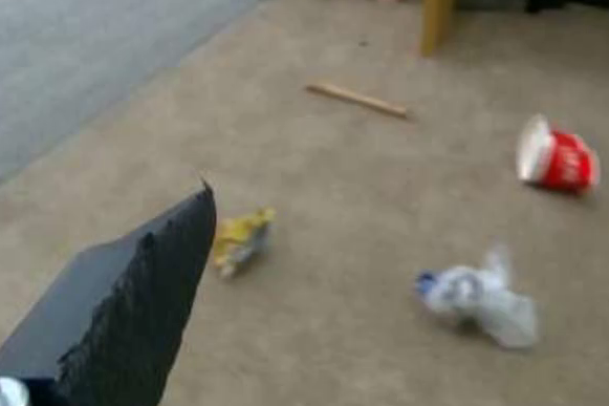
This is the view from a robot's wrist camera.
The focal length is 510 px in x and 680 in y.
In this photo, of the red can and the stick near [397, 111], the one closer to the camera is the red can.
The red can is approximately 10 cm in width.
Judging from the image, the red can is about 14 cm long.
